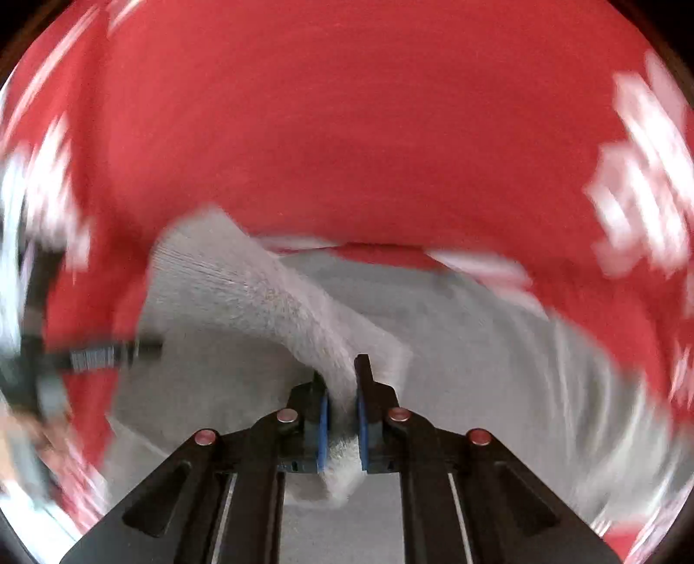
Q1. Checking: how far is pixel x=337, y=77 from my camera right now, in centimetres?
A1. Approximately 9.4 centimetres

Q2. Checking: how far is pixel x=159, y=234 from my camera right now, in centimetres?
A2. Approximately 24.6 centimetres

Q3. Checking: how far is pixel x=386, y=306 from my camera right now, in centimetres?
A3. Approximately 20.2 centimetres

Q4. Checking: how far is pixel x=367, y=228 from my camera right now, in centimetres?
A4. Approximately 18.7 centimetres

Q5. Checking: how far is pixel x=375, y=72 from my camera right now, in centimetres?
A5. Approximately 8.8 centimetres

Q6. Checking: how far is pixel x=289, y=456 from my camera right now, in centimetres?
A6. Approximately 6.6 centimetres

